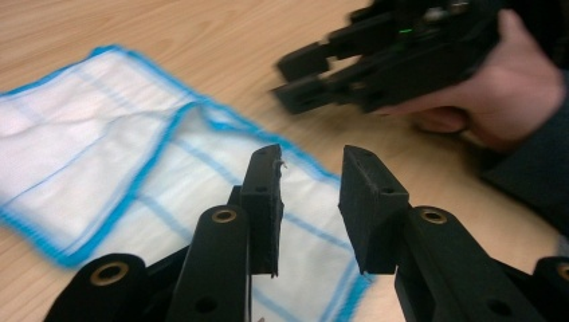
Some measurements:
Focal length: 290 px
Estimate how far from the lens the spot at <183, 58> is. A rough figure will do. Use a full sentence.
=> From where the picture was taken, the spot at <183, 58> is about 10 in away.
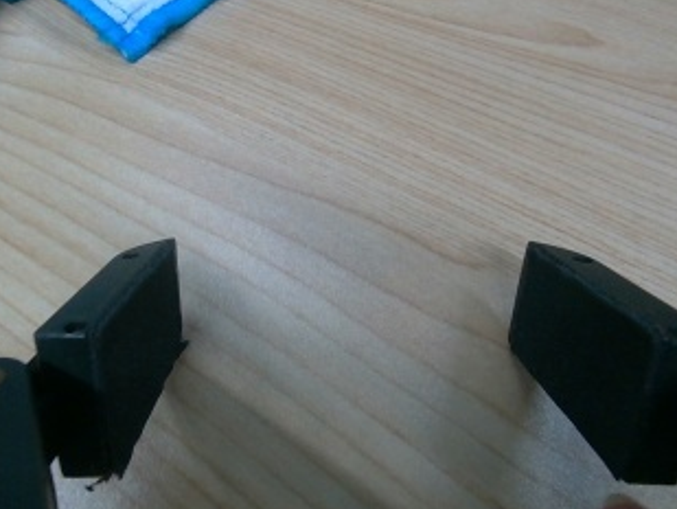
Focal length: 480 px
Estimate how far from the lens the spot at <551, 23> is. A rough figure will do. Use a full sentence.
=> From where the picture was taken, the spot at <551, 23> is about 6 in away.
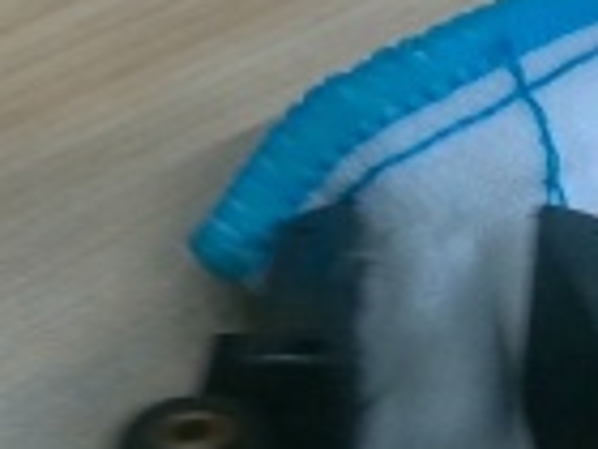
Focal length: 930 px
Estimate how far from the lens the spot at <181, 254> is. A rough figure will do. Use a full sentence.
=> From where the picture was taken, the spot at <181, 254> is about 4 in away.
